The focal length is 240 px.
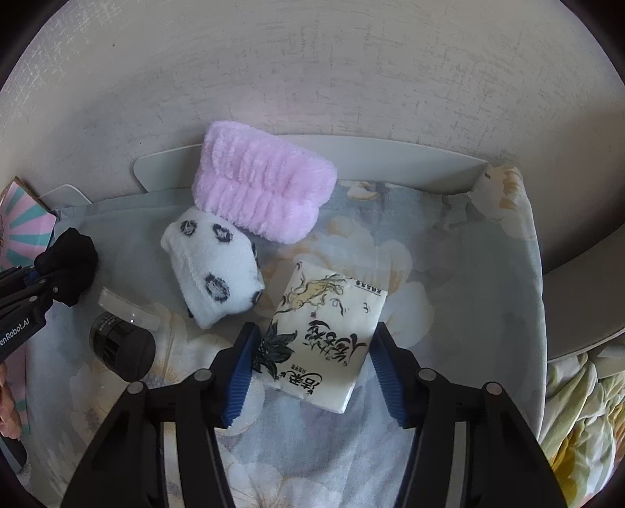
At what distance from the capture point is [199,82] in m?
0.086

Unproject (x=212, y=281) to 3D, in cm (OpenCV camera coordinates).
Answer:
(-4.7, 0.8, 10.5)

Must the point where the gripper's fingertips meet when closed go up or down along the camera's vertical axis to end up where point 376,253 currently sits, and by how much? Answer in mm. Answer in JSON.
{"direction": "up", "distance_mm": 43}

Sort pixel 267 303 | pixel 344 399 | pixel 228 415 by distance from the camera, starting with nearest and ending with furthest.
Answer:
pixel 228 415
pixel 344 399
pixel 267 303

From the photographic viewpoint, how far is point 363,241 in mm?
134

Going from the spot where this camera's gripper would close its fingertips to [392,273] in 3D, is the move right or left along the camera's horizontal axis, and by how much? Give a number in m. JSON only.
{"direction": "right", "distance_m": 0.043}

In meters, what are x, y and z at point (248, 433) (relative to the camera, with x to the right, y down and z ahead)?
(-0.032, 0.084, 0.095)

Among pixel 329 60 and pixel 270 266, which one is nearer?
pixel 329 60

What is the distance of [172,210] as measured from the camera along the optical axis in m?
0.149

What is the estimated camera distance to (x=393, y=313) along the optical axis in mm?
118

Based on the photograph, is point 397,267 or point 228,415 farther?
point 397,267

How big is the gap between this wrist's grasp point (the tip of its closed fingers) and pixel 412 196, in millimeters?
105

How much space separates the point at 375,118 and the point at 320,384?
133mm

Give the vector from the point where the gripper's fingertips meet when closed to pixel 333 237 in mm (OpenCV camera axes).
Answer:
(11, -52, 6)

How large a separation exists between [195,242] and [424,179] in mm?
145

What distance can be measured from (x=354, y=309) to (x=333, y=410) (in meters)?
0.047

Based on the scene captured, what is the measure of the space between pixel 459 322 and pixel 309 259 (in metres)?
0.090

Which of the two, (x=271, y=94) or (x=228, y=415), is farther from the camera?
(x=271, y=94)

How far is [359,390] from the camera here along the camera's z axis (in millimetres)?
103

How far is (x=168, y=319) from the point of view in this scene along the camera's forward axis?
119 mm

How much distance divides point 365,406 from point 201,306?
0.305 ft

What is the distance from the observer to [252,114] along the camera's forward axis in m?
0.109

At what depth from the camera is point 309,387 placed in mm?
94

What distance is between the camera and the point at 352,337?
0.339 ft

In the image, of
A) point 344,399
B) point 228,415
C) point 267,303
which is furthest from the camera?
point 267,303

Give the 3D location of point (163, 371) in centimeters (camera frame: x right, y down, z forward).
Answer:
(-8.4, 6.1, 10.7)

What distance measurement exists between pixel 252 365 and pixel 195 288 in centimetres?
4.5
